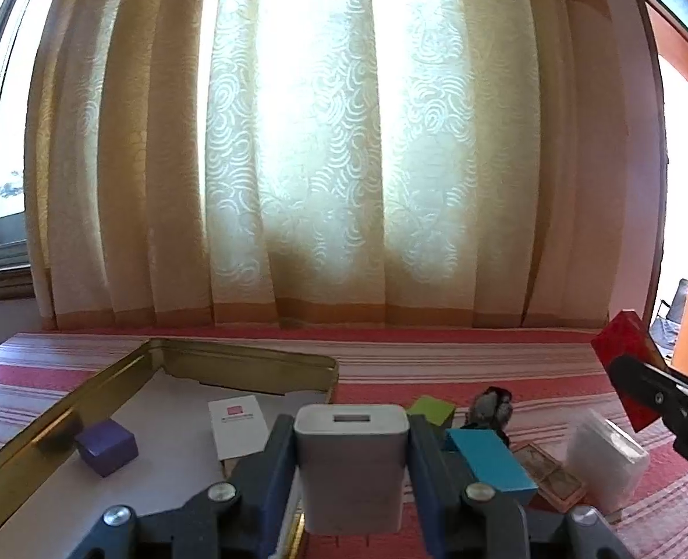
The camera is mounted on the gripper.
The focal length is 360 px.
Along the camera's viewing axis, the point at (263, 296) is 49 cm out.
Along the camera's viewing axis, the point at (479, 338) is 52 cm out.
Along the camera's viewing axis, the point at (93, 337) is 43 cm out.
Along the camera's viewing axis, the point at (160, 135) is 40 cm out.
Along the camera's viewing axis, the point at (276, 307) is 52 cm out.
Along the camera's viewing axis, the point at (376, 320) is 53 cm out.
The camera sees the point at (289, 312) at a depth of 53 cm.
